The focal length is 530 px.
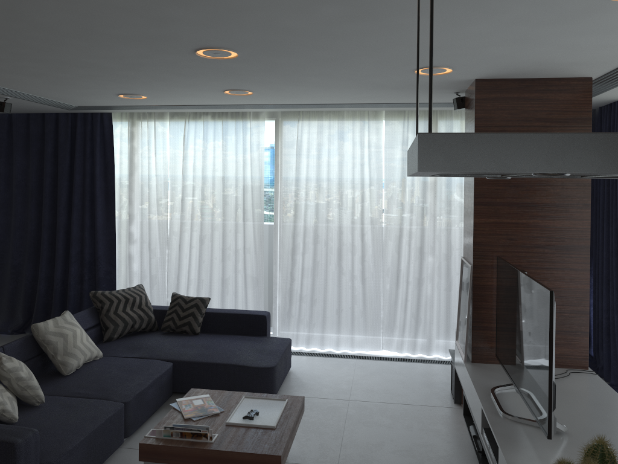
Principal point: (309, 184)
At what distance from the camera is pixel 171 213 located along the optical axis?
600 centimetres

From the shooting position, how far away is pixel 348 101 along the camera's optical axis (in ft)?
16.3

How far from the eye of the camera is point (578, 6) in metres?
2.28

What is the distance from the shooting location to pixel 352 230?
5649 mm

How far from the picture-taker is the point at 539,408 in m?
2.66

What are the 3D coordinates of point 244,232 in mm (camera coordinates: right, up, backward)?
(-703, -524, -5832)

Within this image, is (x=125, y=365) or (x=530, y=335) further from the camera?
(x=125, y=365)

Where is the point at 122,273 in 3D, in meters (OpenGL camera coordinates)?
(-2.14, -1.02, -6.12)

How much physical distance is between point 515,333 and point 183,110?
4034 millimetres

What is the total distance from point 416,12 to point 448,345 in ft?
13.3

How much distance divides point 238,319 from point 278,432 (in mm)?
2199

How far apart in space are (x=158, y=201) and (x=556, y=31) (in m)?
4.56

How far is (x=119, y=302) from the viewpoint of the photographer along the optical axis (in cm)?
504

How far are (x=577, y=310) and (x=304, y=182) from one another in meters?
2.94

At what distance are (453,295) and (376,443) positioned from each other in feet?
7.28

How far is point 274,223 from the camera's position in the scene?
5.91m

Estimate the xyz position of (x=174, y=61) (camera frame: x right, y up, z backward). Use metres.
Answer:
(-0.86, 0.79, -3.41)

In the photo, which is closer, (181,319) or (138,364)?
(138,364)

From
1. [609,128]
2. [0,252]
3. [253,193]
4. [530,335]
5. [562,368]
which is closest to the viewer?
[530,335]

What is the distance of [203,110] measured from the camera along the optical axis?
5707 mm

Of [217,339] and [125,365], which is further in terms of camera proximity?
[217,339]

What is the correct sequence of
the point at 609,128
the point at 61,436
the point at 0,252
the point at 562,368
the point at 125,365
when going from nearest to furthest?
1. the point at 61,436
2. the point at 562,368
3. the point at 125,365
4. the point at 609,128
5. the point at 0,252

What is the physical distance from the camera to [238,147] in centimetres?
589
